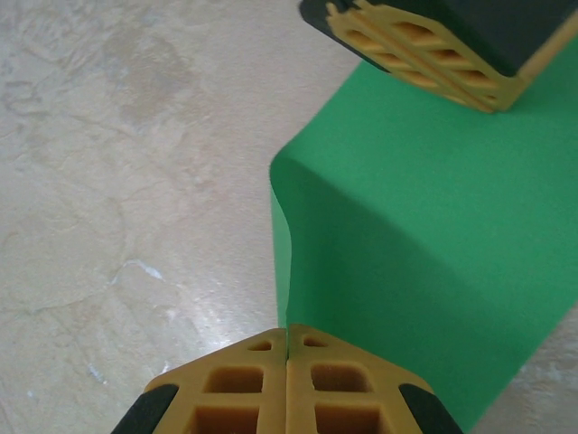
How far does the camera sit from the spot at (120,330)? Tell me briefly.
5.7 inches.

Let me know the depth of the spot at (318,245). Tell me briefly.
It's roughly 4.9 inches from the lens.

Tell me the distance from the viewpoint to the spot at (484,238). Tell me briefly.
Roughly 4.2 inches from the viewpoint.

